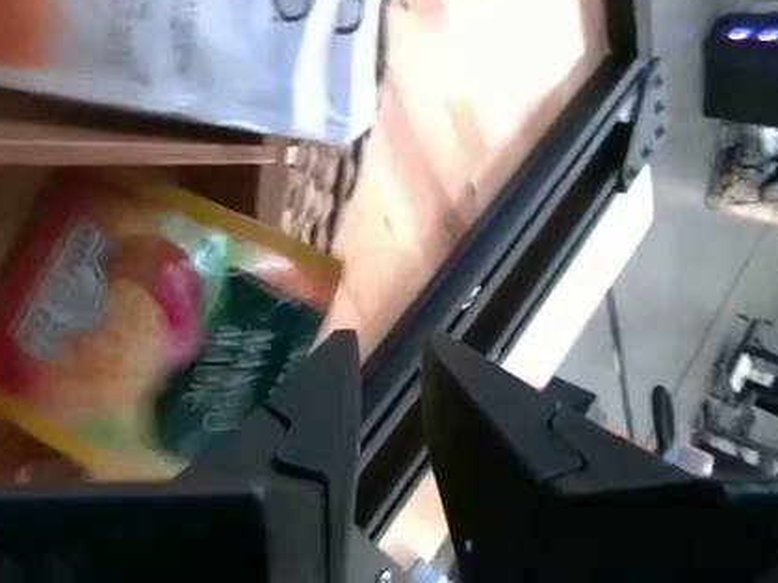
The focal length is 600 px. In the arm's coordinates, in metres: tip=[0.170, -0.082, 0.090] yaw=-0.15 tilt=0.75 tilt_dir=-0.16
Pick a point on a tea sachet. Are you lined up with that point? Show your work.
Tea sachet: pixel (138, 351)
Going straight down, the gripper lands at: (268, 285)
Gap right in the picture ≈ -0.026 m
Gap up in the picture ≈ -0.012 m
Picture right, in the arm's axes = (cos(yaw), sin(yaw)) = (cos(-0.15), sin(-0.15)) = (0.989, -0.149)
Picture up, in the arm's axes = (-sin(yaw), cos(yaw)) = (0.149, 0.989)
Move = gap right * picture right + gap up * picture up = -0.026 * (0.989, -0.149) + (-0.012) * (0.149, 0.989) = (-0.028, -0.008) m
Target = tip + move = (0.170, -0.082) + (-0.028, -0.008) = (0.142, -0.090) m
Length of the move = sqrt((-0.028)^2 + (-0.008)^2) = 0.029 m
Lined up (within 0.02 m)? 0.029 >= 0.02, so no
